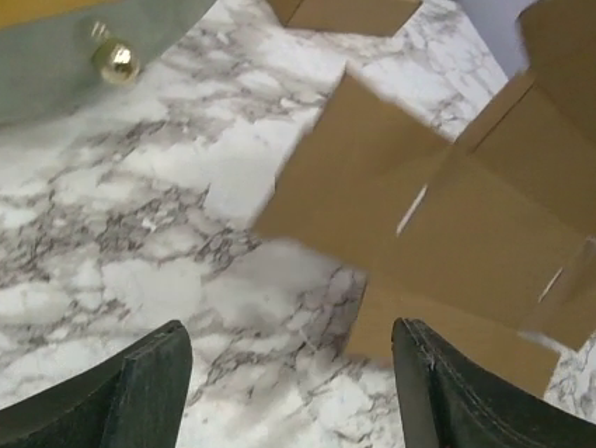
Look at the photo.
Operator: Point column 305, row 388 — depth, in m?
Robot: That's 0.324m.
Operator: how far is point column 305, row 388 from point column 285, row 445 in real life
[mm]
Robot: 38mm
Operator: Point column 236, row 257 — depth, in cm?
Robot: 34.8cm from the camera.
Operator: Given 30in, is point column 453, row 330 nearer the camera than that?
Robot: yep
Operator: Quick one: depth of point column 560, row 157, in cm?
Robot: Estimated at 32.8cm.
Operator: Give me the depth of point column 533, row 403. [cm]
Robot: About 8.4cm.
